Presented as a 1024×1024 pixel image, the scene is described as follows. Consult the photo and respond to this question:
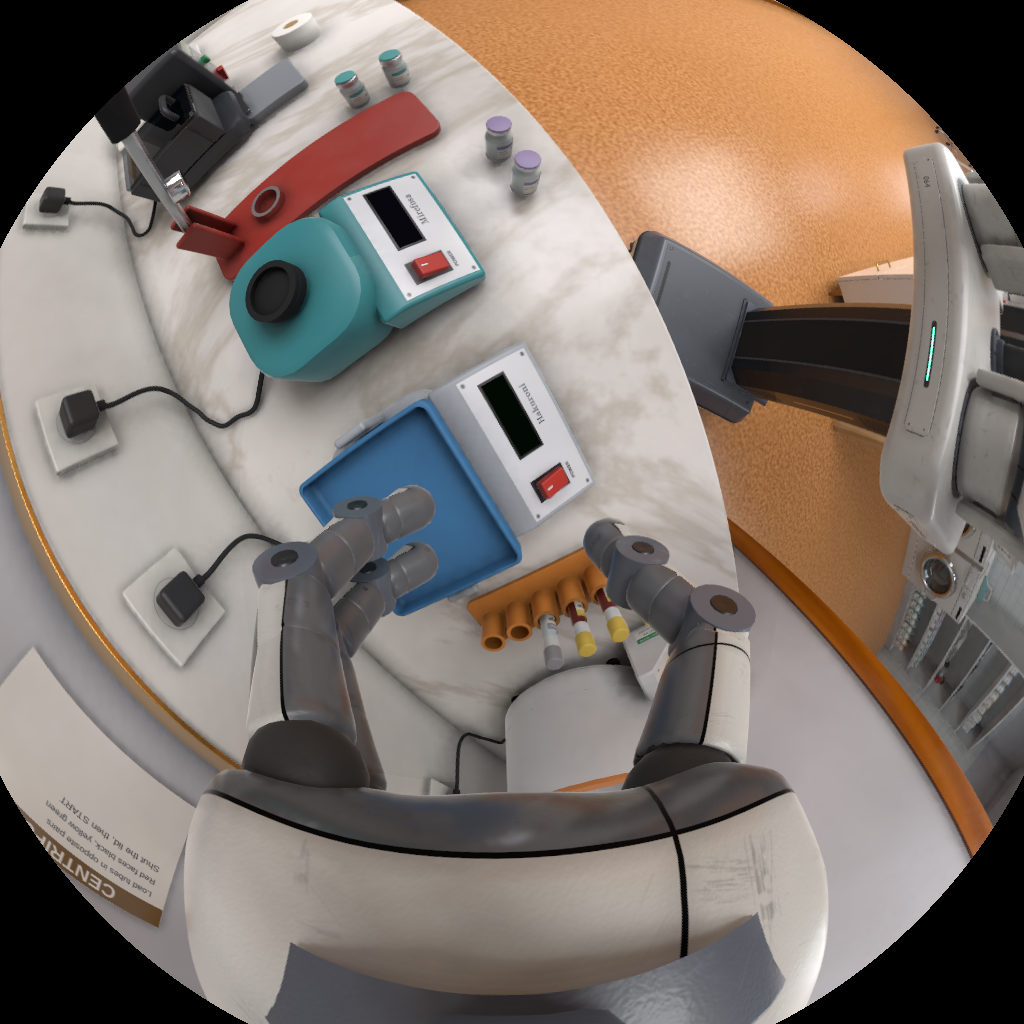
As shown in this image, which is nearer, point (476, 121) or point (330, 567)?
point (330, 567)

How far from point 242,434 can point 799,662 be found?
1016 millimetres

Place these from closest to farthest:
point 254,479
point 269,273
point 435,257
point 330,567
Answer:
point 330,567, point 269,273, point 435,257, point 254,479

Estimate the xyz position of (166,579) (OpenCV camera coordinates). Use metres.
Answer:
(-0.316, 0.062, 0.200)

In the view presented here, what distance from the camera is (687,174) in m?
0.76

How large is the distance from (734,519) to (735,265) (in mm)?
1103

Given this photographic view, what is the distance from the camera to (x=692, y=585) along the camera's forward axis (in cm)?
9.0

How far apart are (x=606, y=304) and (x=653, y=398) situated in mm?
105

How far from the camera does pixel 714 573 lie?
1.355 feet

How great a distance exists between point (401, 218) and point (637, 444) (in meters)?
0.31

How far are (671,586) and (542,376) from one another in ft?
0.79

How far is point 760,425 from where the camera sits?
1186 mm

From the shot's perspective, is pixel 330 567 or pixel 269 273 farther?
pixel 269 273

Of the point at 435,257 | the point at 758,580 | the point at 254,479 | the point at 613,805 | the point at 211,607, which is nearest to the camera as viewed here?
the point at 613,805

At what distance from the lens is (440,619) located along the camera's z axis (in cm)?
42.2

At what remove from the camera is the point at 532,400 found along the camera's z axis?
0.28 metres

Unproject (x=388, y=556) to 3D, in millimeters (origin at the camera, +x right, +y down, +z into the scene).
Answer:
(-107, 38, 285)

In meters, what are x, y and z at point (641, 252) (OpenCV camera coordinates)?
(0.376, -0.754, 0.763)

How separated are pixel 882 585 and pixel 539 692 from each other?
3460 millimetres

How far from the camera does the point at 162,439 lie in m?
0.24

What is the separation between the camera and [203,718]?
178 mm

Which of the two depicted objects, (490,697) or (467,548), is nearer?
(467,548)

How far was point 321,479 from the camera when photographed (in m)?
0.25
